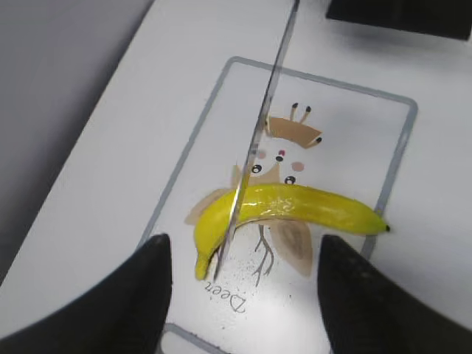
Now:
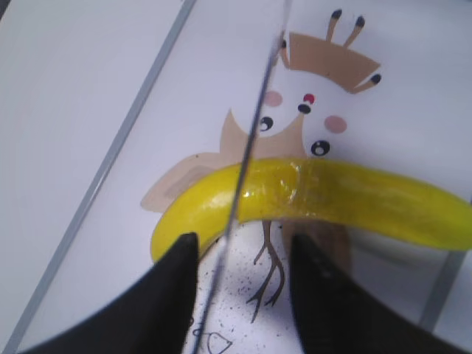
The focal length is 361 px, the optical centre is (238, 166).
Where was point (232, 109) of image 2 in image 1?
[237, 163]
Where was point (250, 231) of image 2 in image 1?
[251, 232]
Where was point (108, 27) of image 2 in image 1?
[161, 119]
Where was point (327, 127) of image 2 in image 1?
[292, 168]
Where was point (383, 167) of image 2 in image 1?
[326, 189]
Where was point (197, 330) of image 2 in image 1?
[224, 295]
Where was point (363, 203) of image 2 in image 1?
[310, 206]
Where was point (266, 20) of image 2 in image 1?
[254, 110]
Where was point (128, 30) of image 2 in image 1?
[173, 120]
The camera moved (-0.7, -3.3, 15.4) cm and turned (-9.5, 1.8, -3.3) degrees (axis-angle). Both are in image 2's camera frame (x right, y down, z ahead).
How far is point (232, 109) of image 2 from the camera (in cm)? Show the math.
In image 1: (237, 163)
Lens distortion: small
Without the rotation = (237, 163) rotated by (9.5, -1.8, 3.3) degrees = (227, 102)
Shift in y = 102 − 109 = -7 px, too small to triangulate
Estimated depth ≈ 23.2 cm
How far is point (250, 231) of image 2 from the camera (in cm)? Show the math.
In image 1: (251, 232)
Lens distortion: small
Without the rotation = (251, 232) rotated by (9.5, -1.8, 3.3) degrees = (237, 172)
Shift in y = 172 − 231 = -59 px
Pixels from centre = 172 − 166 = 6 px
Depth = (focal length × move down − pixels from centre × move ahead) / shift = (361 × (-3.3) − 6 × 15.4) / (-59) = (-1191.3 − 92.4) / (-59) = -1283.7 / (-59) = 21.8 cm
